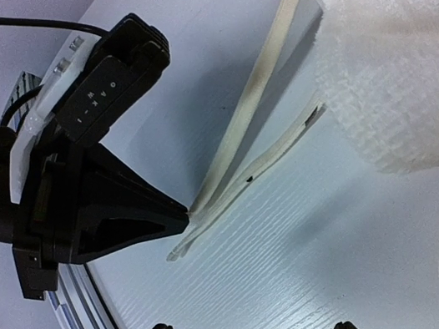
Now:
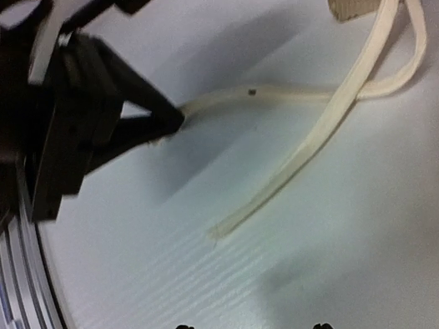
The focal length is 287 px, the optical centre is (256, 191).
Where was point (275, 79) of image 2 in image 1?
[235, 62]
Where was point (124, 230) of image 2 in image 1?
hidden
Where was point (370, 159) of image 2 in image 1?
[318, 117]
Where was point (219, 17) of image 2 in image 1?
[186, 14]
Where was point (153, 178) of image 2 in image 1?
[152, 163]
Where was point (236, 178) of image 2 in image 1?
[213, 151]
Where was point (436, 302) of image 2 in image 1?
[393, 237]
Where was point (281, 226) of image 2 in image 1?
[252, 185]
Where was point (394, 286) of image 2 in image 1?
[351, 225]
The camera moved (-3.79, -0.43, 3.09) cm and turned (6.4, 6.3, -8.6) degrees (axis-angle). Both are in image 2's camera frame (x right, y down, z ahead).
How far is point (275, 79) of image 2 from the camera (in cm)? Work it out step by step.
In image 1: (235, 62)
Lens distortion: too large to triangulate
Depth by eye: about 18.0 cm
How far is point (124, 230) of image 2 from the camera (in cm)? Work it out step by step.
In image 1: hidden, so can't triangulate
Depth by eye: about 18.5 cm
